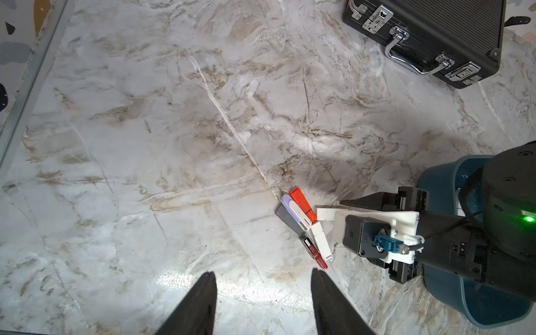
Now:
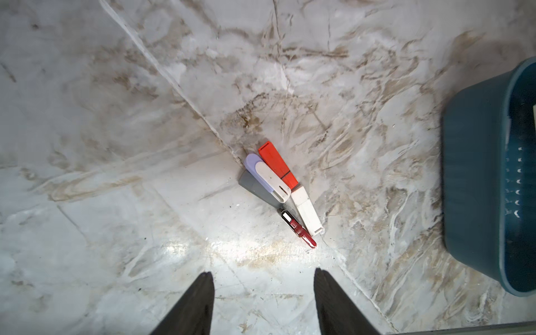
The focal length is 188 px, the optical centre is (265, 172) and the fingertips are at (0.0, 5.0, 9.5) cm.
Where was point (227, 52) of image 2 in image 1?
[276, 127]
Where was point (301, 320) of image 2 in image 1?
[311, 333]
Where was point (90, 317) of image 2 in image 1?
[154, 304]
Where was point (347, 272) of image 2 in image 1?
[349, 296]
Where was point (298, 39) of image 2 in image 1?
[321, 125]
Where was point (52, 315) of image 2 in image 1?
[129, 298]
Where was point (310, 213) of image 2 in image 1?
[323, 243]
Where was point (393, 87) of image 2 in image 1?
[382, 160]
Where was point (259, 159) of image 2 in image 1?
[291, 198]
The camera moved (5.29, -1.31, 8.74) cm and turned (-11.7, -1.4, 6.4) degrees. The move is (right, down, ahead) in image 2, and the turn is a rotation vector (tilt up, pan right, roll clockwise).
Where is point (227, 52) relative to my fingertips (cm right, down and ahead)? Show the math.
Match in image 1: (276, 127)
Lens distortion: small
With the camera's turn undone = (276, 127) rotated by (11.7, 1.4, -6.4) degrees = (274, 82)
Disparity in x = 274 - 227 = 47 px
Pixels from centre = 274 - 265 = 9 px
Depth = (focal length * move right - pixels from centre * move ahead) / disparity = (188 * 5.29 - 9 * 8.74) / 47 = (994.52 - 78.66) / 47 = 915.86 / 47 = 19.5 cm
Right of the camera ≈ -4.0 cm
Down from the camera ≈ -11.7 cm
Offset = (right, down, depth) - fingertips = (-4.0, -11.7, 19.5) - (0.0, 5.0, 9.5) = (-4.0, -16.7, 10.0) cm
Between the fingers? no
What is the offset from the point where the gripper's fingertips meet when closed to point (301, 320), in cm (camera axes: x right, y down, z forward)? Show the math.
Match in image 1: (311, 333)
Lens distortion: small
With the camera's turn undone = (311, 333) rotated by (11.7, 1.4, -6.4) degrees = (323, 271)
Disparity in y = 271 - 320 = -49 px
Pixels from centre = 271 - 172 = 99 px
Depth = (focal length * move down - pixels from centre * move ahead) / disparity = (188 * (-1.31) - 99 * 8.74) / (-49) = (-246.28 - 865.26) / (-49) = -1111.54 / (-49) = 22.7 cm
Right of the camera ≈ 4.4 cm
Down from the camera ≈ 16.7 cm
Offset = (right, down, depth) - fingertips = (4.4, 16.7, 22.7) - (0.0, 5.0, 9.5) = (4.4, 11.7, 13.2) cm
Between the fingers? no
